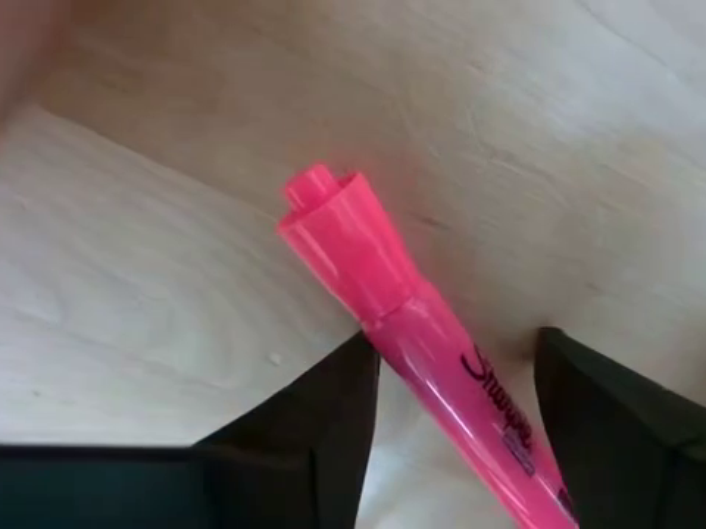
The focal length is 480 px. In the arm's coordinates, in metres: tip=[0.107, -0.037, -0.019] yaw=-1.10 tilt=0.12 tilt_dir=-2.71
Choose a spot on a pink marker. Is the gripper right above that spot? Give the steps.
Pink marker: at (403, 318)
Spot straight below the gripper: (450, 347)
Error right in the picture ≈ -0.011 m
Error up in the picture ≈ 0.016 m
Picture right, in the arm's axes = (cos(yaw), sin(yaw)) = (cos(-1.10), sin(-1.10)) = (0.454, -0.891)
Picture up, in the arm's axes = (-sin(yaw), cos(yaw)) = (0.891, 0.454)
Move = error right × picture right + error up × picture up = -0.011 × (0.454, -0.891) + 0.016 × (0.891, 0.454) = (0.009, 0.017) m
Target = tip + move = (0.107, -0.037) + (0.009, 0.017) = (0.116, -0.020) m
Distance to move = √(0.009² + 0.017²) = 0.019 m
Lined up (within 0.02 m)? 0.019 < 0.02, so yes
